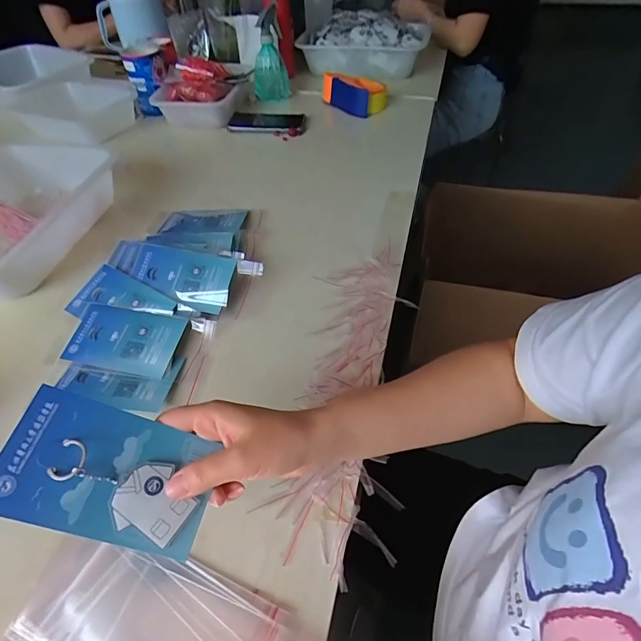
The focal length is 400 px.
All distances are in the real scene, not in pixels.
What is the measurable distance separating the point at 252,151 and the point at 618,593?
3.125 ft

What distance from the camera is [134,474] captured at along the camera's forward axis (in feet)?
0.894

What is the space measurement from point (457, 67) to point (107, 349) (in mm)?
1282

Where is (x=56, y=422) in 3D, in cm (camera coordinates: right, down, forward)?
(-17.7, 6.8, 26.6)

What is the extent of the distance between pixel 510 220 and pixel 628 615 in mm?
1250

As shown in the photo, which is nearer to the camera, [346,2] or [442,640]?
[442,640]

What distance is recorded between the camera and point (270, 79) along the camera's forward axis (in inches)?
38.62

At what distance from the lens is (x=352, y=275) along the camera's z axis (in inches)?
21.29

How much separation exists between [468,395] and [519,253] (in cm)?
118.8

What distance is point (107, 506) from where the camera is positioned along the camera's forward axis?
0.854ft

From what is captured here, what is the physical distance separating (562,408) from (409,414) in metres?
0.125

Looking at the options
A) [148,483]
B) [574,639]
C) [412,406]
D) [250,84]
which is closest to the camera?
[574,639]

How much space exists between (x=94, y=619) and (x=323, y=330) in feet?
1.111

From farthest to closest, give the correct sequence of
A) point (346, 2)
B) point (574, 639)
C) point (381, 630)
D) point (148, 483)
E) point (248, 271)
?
point (346, 2) → point (381, 630) → point (248, 271) → point (148, 483) → point (574, 639)

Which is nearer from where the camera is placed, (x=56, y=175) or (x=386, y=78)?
(x=56, y=175)

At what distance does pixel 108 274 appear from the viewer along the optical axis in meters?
0.542

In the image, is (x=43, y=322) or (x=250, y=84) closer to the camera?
(x=43, y=322)

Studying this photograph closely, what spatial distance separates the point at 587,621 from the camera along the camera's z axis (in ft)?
0.619

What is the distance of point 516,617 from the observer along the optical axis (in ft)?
0.816

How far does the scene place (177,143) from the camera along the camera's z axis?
96.7cm

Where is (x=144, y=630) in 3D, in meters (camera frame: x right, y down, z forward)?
(-0.135, 0.239, 0.304)

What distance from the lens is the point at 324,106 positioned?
3.149 ft

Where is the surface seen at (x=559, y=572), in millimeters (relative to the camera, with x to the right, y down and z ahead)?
(128, 135, 212)
